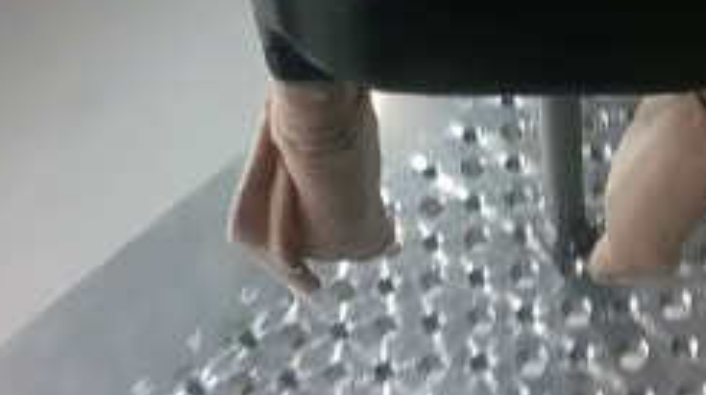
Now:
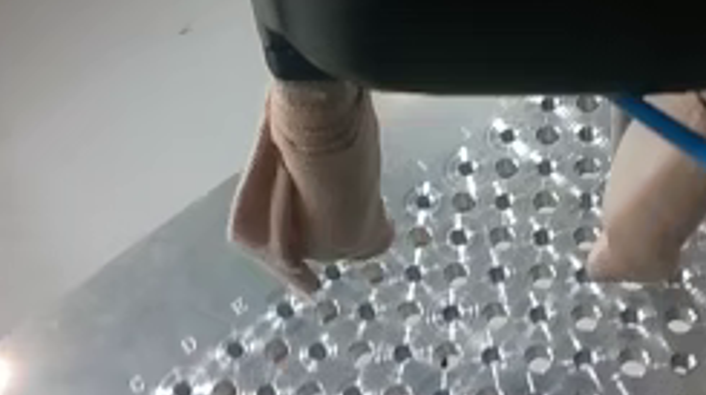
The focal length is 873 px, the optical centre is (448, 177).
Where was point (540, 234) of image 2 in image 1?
[518, 233]
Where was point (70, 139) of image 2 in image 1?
out of view
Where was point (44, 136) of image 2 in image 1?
out of view
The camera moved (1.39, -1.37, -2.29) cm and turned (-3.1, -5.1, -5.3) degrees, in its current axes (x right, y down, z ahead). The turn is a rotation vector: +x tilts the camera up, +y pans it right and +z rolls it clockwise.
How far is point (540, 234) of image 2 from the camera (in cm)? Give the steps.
In image 1: (518, 233)
Lens distortion: small
Without the rotation = (518, 233) rotated by (3.1, 5.1, 5.3) degrees = (593, 196)
Parallax in x = 593 − 540 = 53 px
Pixels from centre = 593 − 448 = 145 px
Depth = (focal length × move right − pixels from centre × move ahead) / parallax = (873 × 1.39 − 145 × (-2.29)) / 53 = (1213.47 − (-332.05)) / 53 = 1545.52 / 53 = 29.2 cm
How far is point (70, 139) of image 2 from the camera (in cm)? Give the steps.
In image 1: out of view, so can't triangulate
Estimated depth ≈ 130.4 cm
